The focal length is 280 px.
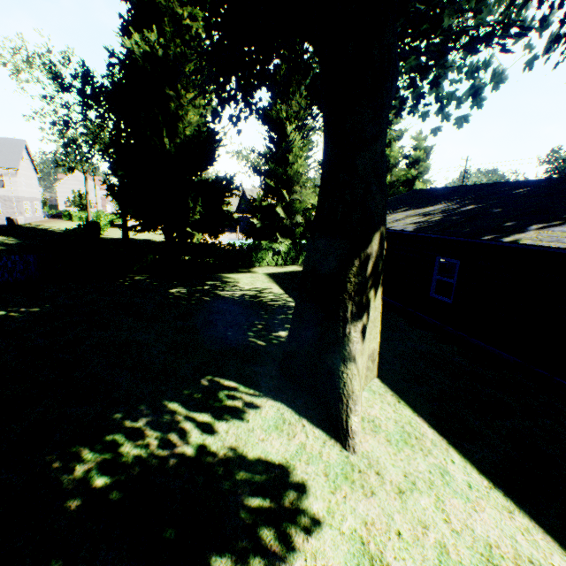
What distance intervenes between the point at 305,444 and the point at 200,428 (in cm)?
201

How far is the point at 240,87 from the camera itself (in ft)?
29.5

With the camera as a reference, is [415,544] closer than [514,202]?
Yes

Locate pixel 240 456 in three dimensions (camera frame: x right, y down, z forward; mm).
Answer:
(-732, 2965, 4828)

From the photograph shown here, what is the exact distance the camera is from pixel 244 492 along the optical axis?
13.9 ft

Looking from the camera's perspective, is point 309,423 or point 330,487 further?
point 309,423

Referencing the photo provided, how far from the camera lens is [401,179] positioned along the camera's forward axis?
25922 millimetres

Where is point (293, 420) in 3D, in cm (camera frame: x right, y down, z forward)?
(21, 278, 572)

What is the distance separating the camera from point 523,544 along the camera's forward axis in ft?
12.2

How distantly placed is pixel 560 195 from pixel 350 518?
11629 millimetres

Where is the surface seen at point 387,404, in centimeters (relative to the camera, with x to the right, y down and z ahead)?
(234, 272, 633)

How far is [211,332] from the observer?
9.64m

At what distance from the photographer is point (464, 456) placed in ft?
16.5

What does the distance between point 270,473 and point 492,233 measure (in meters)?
8.31

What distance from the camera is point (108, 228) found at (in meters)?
45.2

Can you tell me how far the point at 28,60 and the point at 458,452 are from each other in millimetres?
35749

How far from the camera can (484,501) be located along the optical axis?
13.9ft

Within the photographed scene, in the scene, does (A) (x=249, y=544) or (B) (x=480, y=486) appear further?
(B) (x=480, y=486)

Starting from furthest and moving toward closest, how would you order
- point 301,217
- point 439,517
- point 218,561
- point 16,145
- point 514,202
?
point 16,145
point 301,217
point 514,202
point 439,517
point 218,561

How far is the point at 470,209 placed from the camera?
10805mm

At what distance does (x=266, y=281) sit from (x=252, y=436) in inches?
469

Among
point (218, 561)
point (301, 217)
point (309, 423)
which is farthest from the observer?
point (301, 217)

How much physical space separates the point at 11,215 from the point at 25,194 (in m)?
3.90
